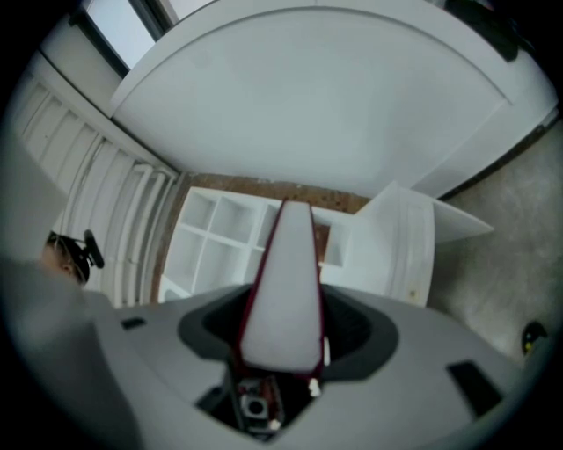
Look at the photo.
How far away does the spot at pixel (396, 270) sit from the point where this was shot?
about 25.9 centimeters
Need depth of the spot at pixel (273, 214) from the camera.
about 84.3 centimeters
Need depth of the spot at pixel (224, 163) from the camera.
about 105.0 centimeters
How far does the spot at pixel (308, 170) lie from the point of view of this shot?
about 89.8 centimeters
